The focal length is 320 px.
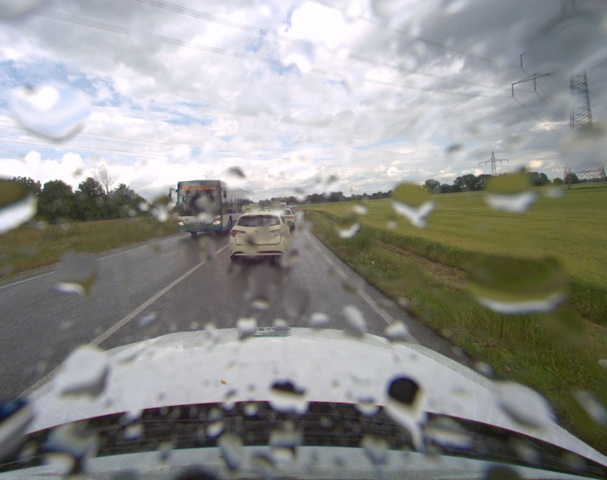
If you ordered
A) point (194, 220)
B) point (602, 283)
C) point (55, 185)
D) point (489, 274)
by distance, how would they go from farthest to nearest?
1. point (55, 185)
2. point (194, 220)
3. point (489, 274)
4. point (602, 283)

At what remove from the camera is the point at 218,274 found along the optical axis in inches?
295

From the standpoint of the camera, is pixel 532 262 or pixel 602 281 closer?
pixel 602 281

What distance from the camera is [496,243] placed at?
14.2 metres

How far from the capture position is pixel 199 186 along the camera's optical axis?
17.3m

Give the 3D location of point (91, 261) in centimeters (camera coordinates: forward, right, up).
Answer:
(913, -655, -67)

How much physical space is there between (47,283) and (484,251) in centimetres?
1282

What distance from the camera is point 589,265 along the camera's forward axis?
948cm

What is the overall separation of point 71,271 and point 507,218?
29037 mm

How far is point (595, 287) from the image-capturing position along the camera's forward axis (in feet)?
23.6

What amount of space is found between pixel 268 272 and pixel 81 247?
9.92 metres

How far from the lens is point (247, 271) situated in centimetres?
785

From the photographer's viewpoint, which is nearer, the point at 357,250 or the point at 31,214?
the point at 357,250

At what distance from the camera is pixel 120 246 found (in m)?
13.4

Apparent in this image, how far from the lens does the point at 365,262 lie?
340 inches

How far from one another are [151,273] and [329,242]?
320 inches

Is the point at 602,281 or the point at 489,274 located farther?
the point at 489,274

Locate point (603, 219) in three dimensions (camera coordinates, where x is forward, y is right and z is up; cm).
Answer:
(2342, 1889, 152)

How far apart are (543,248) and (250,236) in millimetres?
10541

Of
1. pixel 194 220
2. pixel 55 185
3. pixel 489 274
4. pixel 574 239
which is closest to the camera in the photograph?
pixel 489 274

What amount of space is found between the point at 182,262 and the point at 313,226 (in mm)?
15919

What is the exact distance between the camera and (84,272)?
750 centimetres

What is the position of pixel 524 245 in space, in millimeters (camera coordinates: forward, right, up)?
(13267, 8040, -107)
